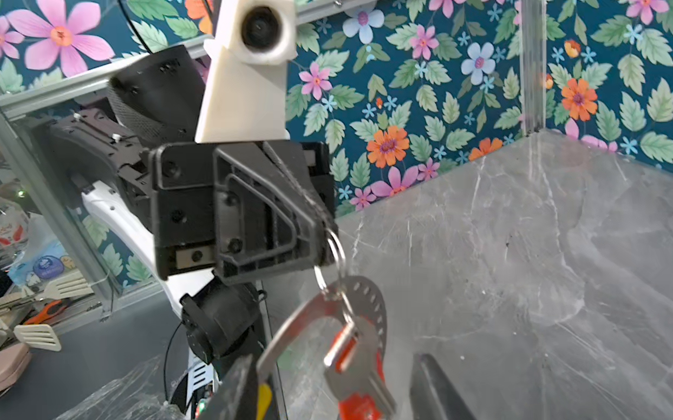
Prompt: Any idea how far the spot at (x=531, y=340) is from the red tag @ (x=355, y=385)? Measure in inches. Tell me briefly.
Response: Roughly 16.3in in a straight line.

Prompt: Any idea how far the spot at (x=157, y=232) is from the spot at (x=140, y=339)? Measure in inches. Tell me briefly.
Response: Roughly 21.6in in a straight line.

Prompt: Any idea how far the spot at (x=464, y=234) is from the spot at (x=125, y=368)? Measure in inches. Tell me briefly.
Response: Roughly 23.0in in a straight line.

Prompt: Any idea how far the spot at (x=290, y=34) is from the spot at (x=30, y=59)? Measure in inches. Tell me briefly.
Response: Roughly 24.5in in a straight line.

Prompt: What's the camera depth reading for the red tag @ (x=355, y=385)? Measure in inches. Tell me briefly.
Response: 5.3in or so.

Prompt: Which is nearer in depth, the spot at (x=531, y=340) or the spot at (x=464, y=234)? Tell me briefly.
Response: The spot at (x=531, y=340), by the look of it.

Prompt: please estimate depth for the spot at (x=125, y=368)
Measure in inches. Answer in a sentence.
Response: It's roughly 23.5in from the lens.

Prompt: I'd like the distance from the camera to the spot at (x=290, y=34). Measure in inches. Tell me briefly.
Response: Roughly 6.8in.

